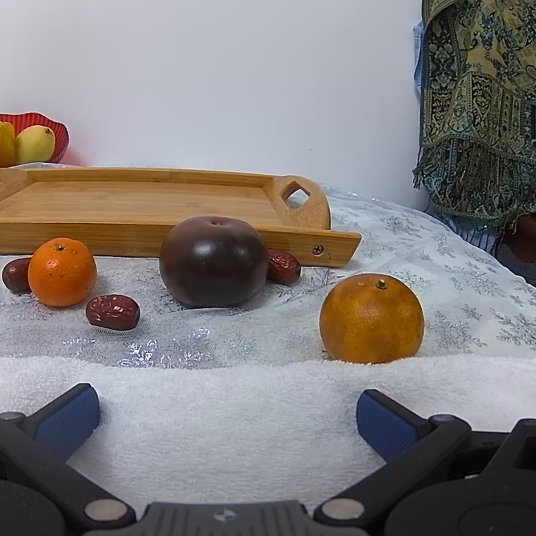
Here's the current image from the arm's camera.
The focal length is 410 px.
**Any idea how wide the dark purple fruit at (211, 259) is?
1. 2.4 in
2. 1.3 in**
1.

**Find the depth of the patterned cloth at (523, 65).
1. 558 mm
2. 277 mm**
1.

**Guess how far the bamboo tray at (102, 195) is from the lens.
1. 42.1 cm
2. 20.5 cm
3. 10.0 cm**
1.

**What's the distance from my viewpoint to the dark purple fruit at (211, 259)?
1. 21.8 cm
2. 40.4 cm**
1.

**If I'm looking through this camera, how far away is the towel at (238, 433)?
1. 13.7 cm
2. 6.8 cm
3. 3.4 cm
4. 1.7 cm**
1.

